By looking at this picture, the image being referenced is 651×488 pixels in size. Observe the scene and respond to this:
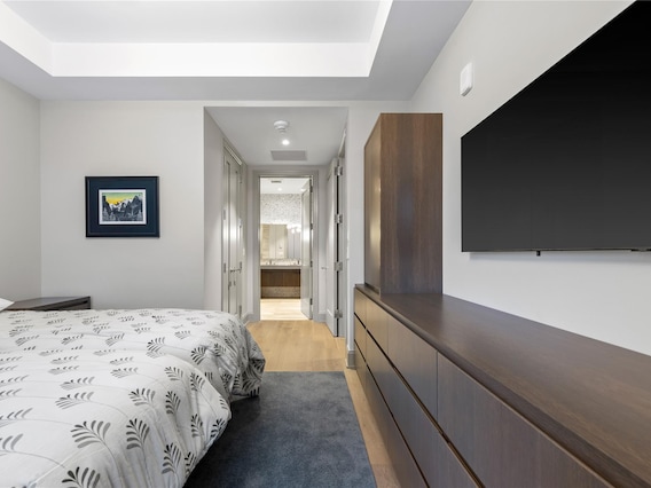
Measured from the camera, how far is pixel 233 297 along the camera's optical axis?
463cm

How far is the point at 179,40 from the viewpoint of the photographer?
2.86 m

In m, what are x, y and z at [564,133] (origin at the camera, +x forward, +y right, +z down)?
(1.14, 0.77, -0.36)

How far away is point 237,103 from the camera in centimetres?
336

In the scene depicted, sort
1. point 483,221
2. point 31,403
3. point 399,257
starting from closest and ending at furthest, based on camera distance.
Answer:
point 31,403 < point 483,221 < point 399,257

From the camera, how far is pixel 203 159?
3.38 meters

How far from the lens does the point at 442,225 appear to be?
2476 millimetres

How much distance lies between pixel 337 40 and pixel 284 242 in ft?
21.2

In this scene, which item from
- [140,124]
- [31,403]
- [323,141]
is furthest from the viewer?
[323,141]

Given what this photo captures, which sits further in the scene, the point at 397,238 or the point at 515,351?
the point at 397,238

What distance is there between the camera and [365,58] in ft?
9.50

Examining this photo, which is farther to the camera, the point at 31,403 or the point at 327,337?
the point at 327,337

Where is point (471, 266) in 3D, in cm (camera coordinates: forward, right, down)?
(203, 84, 13)

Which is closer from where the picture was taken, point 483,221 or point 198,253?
point 483,221

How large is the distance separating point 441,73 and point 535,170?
151 centimetres

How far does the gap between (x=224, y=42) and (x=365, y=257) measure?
7.09ft

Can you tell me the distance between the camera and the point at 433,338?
45.0 inches

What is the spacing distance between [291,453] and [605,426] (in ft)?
5.64

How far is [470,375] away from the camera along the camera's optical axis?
2.89 feet

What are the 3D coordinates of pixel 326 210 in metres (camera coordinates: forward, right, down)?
(5.49, 0.01, -0.52)

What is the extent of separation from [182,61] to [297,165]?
109 inches

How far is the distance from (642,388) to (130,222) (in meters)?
3.66

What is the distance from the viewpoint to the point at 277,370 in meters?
3.27
